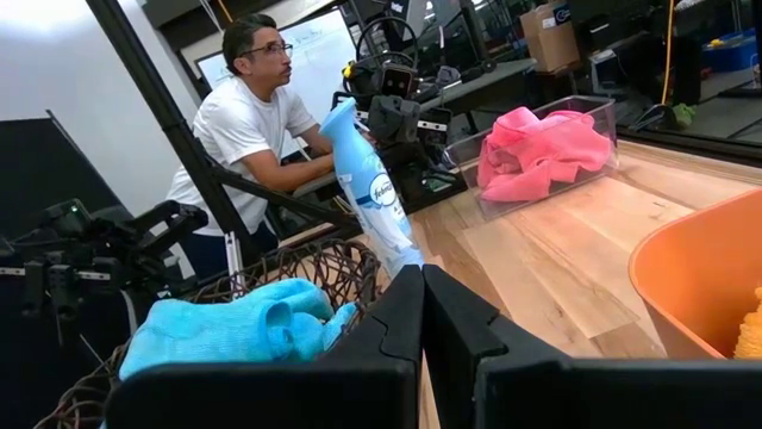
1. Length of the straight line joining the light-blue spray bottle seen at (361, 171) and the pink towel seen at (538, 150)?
27.3 centimeters
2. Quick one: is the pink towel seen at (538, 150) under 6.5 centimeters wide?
No
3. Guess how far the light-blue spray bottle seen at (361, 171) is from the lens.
47.0 centimeters
